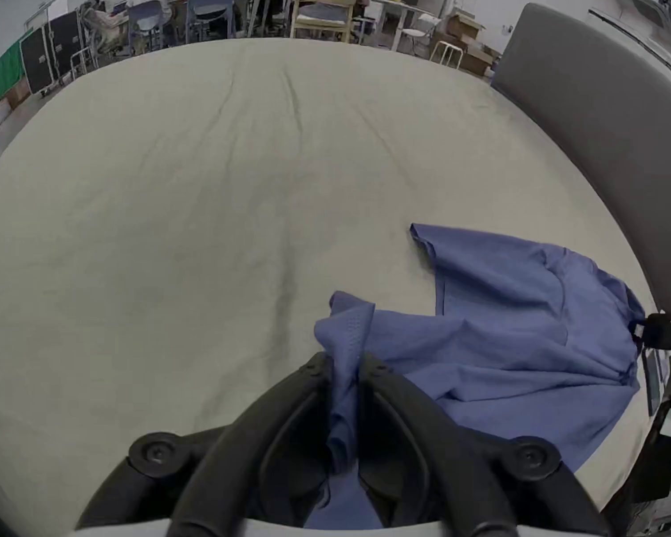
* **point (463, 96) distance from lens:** 58cm.
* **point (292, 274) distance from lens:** 22cm.
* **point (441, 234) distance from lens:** 25cm.
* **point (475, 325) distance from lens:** 18cm.
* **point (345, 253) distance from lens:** 24cm.
